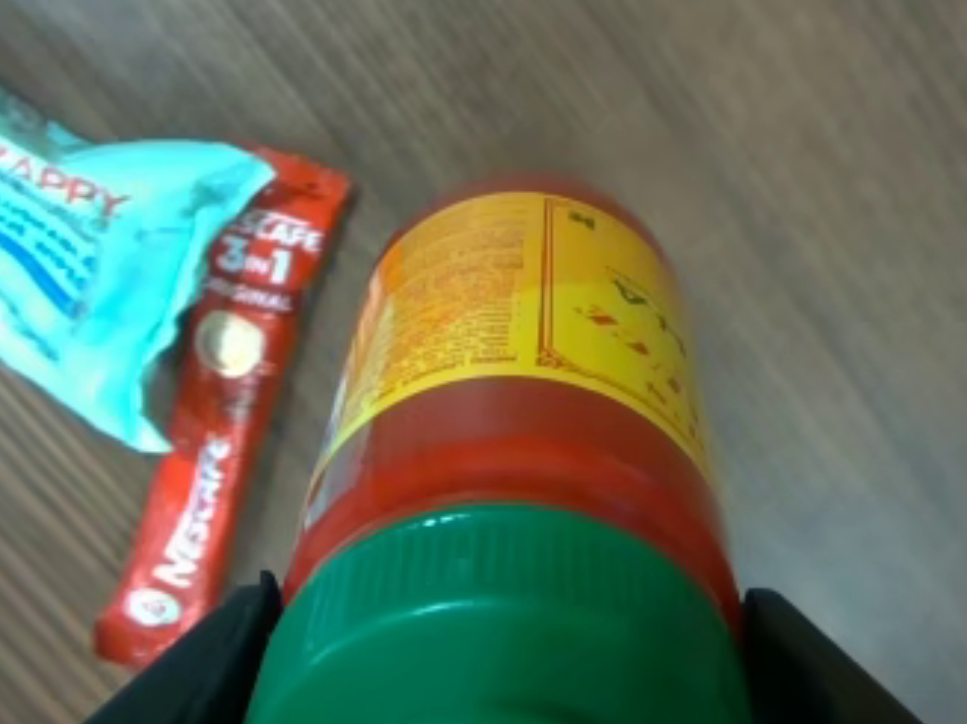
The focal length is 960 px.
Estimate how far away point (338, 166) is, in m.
0.245
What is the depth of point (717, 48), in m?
0.233
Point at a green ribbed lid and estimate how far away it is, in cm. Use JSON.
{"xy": [504, 681], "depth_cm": 6.5}
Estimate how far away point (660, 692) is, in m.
0.068
